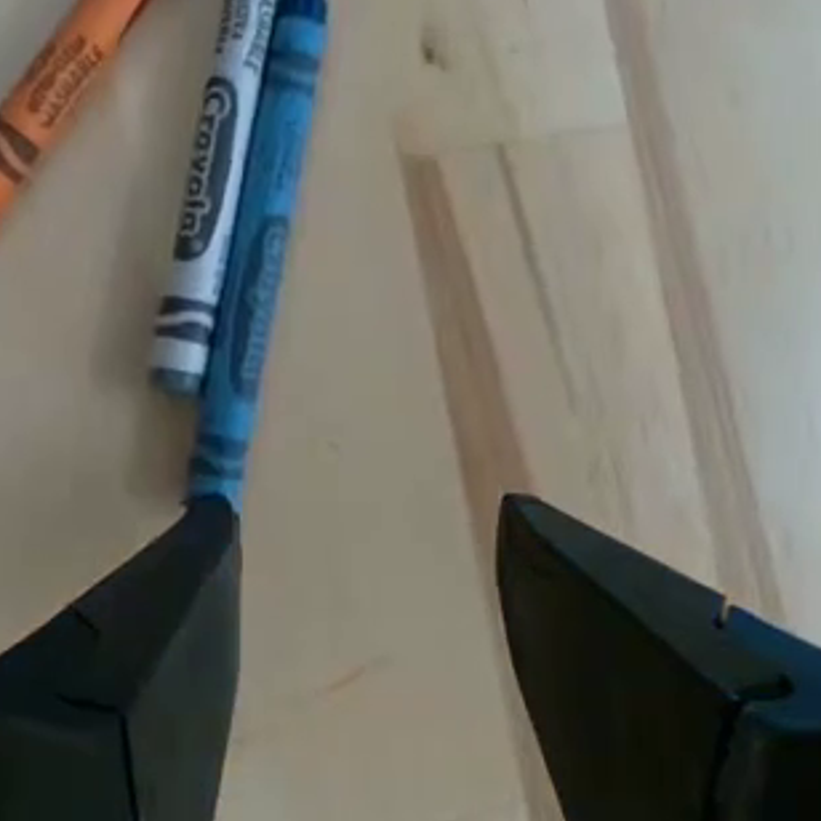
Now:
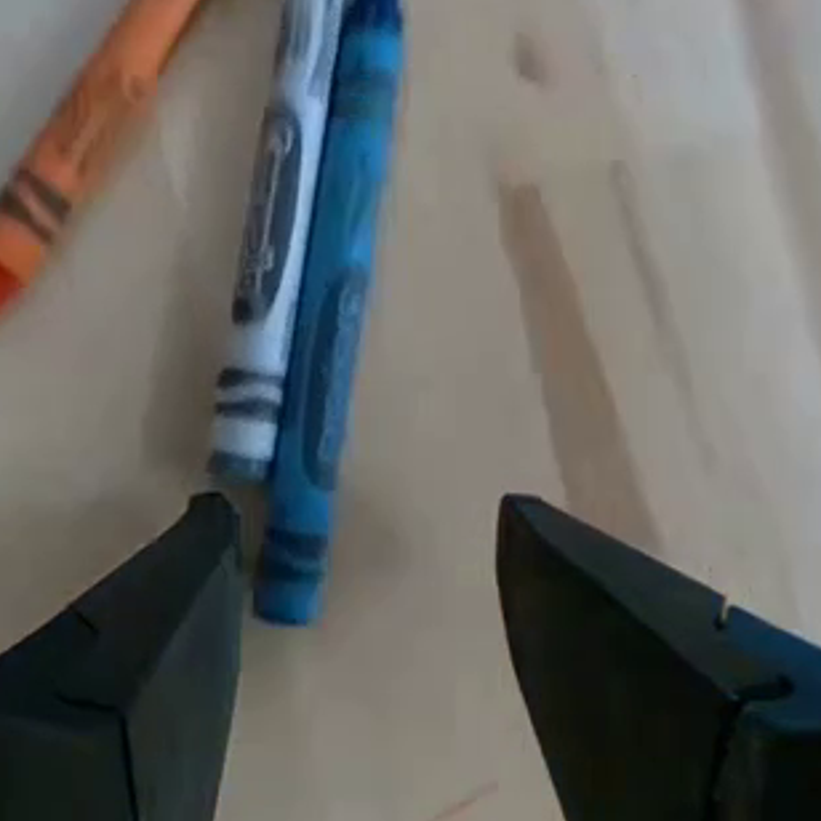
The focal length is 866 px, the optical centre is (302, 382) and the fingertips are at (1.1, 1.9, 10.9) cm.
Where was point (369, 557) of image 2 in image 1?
[283, 462]
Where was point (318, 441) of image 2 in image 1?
[243, 360]
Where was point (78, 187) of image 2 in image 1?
[46, 138]
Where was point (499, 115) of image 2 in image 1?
[405, 93]
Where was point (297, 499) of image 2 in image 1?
[223, 409]
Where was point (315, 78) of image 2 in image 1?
[251, 54]
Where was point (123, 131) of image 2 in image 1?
[86, 91]
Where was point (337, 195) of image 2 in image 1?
[265, 155]
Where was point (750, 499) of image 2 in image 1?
[604, 438]
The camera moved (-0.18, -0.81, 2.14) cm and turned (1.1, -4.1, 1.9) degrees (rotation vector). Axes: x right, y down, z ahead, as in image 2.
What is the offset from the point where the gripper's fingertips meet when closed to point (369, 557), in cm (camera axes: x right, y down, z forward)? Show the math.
In image 1: (283, 462)
Lens distortion: small
With the camera's turn undone = (283, 462) rotated by (-1.1, 4.1, -1.9) degrees = (348, 478)
Shift in y = 478 − 557 = -79 px
Pixels from centre = 478 − 382 = 96 px
Depth = (focal length × move down − pixels from centre × move ahead) / shift = (866 × (-0.81) − 96 × 2.14) / (-79) = (-701.46 − 205.44) / (-79) = -906.9 / (-79) = 11.5 cm
Right of the camera = (x − centre x) × depth / focal length = (369 − 302) × 11.5 / 866 = 0.9 cm
Down from the camera = (y − centre y) × depth / focal length = (557 − 382) × 11.5 / 866 = 2.3 cm
From the fingertips = (right, down, depth) − fingertips = (0.9, 2.3, 11.5) − (1.1, 1.9, 10.9) = (-0.2, 0.4, 0.6) cm
If I closed now, would that point be between the fingertips? yes
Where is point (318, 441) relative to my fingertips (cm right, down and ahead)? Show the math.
In image 1: (243, 360)
Lens distortion: small
With the camera's turn undone = (243, 360) rotated by (-1.1, 4.1, -1.9) degrees = (305, 378)
Shift in y = 378 − 441 = -63 px
Pixels from centre = 378 − 382 = -4 px
Depth = (focal length × move down − pixels from centre × move ahead) / shift = (866 × (-0.81) − (-4) × 2.14) / (-63) = (-701.46 − (-8.56)) / (-63) = -692.9 / (-63) = 11.0 cm
Right of the camera = (x − centre x) × depth / focal length = (318 − 302) × 11.0 / 866 = 0.2 cm
Down from the camera = (y − centre y) × depth / focal length = (441 − 382) × 11.0 / 866 = 0.7 cm
From the fingertips = (right, down, depth) − fingertips = (0.2, 0.7, 11.0) − (1.1, 1.9, 10.9) = (-0.9, -1.2, 0.1) cm
If I closed now, would that point be between the fingertips? maybe
